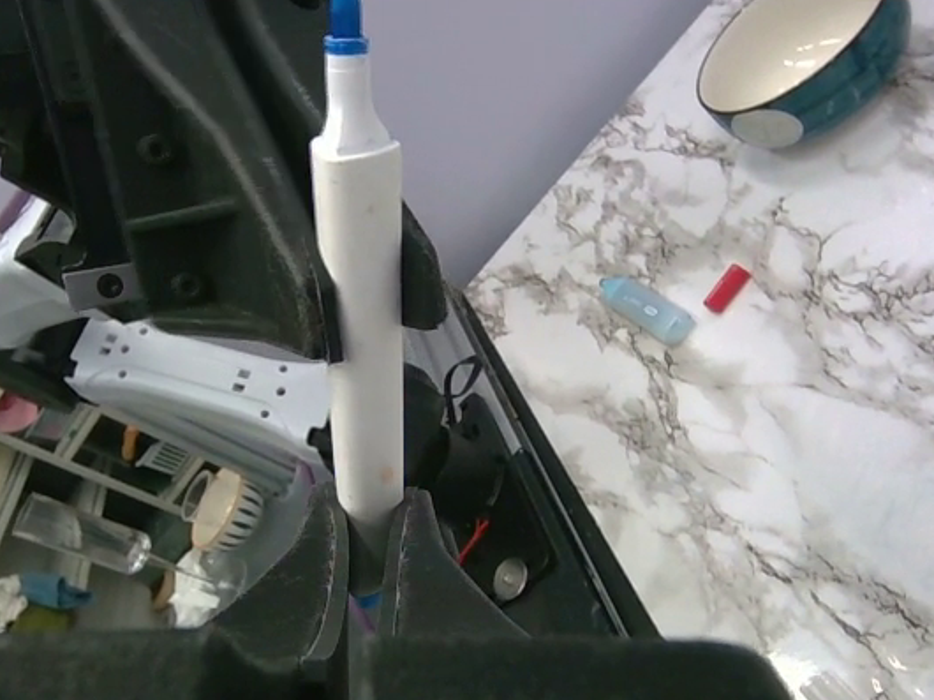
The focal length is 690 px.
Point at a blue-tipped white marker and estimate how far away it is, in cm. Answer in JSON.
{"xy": [355, 154], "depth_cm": 9.1}
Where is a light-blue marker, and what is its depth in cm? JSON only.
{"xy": [647, 309], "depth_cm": 47.3}
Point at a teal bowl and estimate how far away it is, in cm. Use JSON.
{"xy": [781, 57], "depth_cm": 44.6}
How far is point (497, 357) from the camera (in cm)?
61.2
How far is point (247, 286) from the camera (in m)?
0.12
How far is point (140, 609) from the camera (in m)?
2.86
